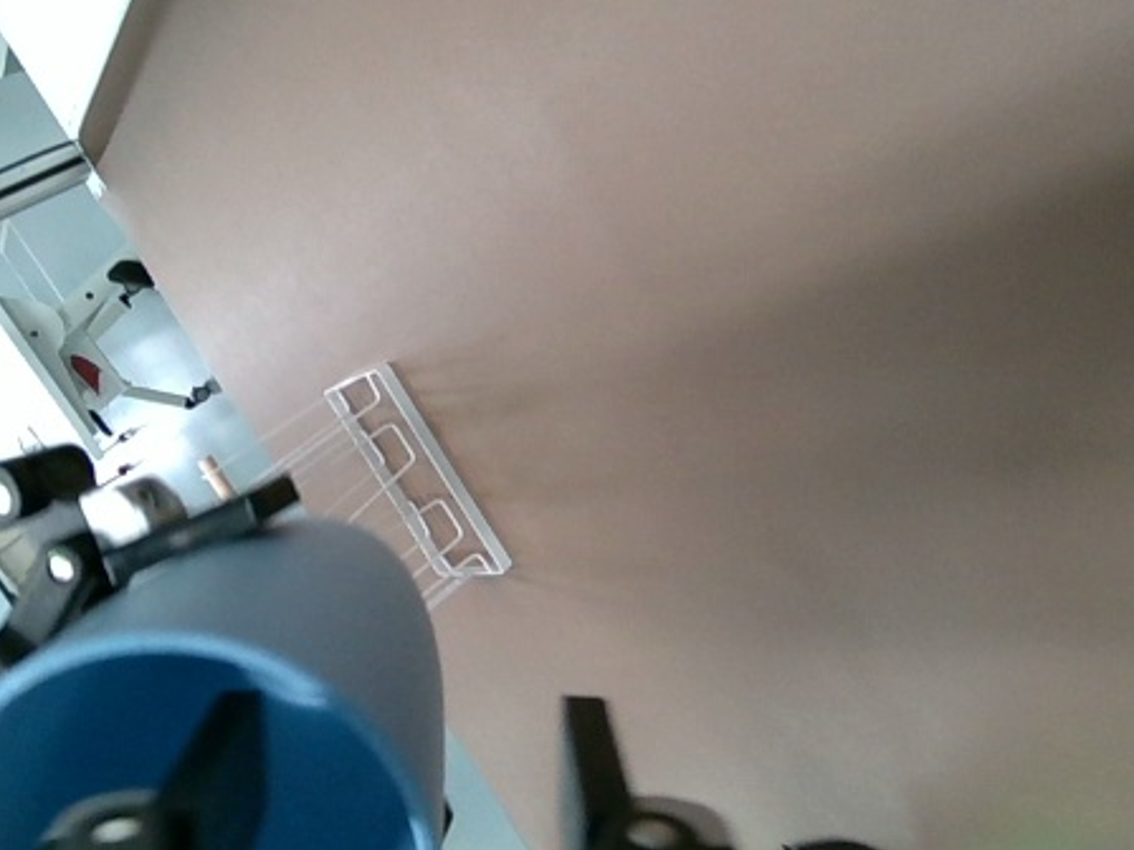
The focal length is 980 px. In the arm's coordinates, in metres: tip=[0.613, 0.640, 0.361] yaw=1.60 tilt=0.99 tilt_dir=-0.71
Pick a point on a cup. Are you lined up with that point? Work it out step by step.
Cup: at (348, 628)
Spot straight below the gripper: (427, 736)
Error right in the image ≈ -0.016 m
Error up in the image ≈ 0.017 m
Image right, in the arm's axes = (cos(yaw), sin(yaw)) = (cos(1.60), sin(1.60)) = (-0.029, 1.000)
Image up, in the arm's axes = (-sin(yaw), cos(yaw)) = (-1.000, -0.029)
Move = error right * image right + error up * image up = -0.016 * (-0.029, 1.000) + 0.017 * (-1.000, -0.029) = (-0.017, -0.016) m
Target = tip + move = (0.613, 0.640) + (-0.017, -0.016) = (0.596, 0.624) m
Length of the move = sqrt((-0.017)^2 + (-0.016)^2) = 0.023 m
Lined up (within 0.02 m)? 0.023 >= 0.02, so no
